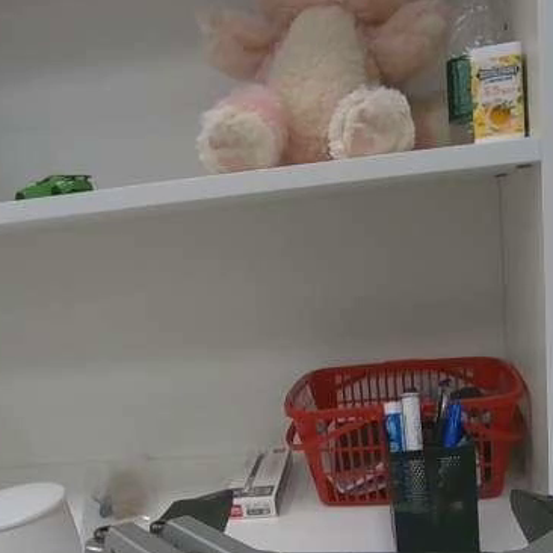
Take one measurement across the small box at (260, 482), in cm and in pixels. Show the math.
Physical span ≈ 6.2 cm
Edges: (231, 482), (284, 482)
Span in the image = 284 − 231 = 53 px
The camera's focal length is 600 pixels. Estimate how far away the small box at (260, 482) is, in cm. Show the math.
Distance from the camera = focal length × physical span ÷ span in the image = 600 × 6.2 ÷ 53 = 70.2 cm
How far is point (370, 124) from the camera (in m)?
0.487
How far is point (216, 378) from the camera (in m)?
0.790
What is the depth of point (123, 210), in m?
0.537
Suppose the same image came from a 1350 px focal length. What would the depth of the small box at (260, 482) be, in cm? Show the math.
Distance from the camera = focal length × physical span ÷ span in the image = 1350 × 6.2 ÷ 53 = 157.9 cm
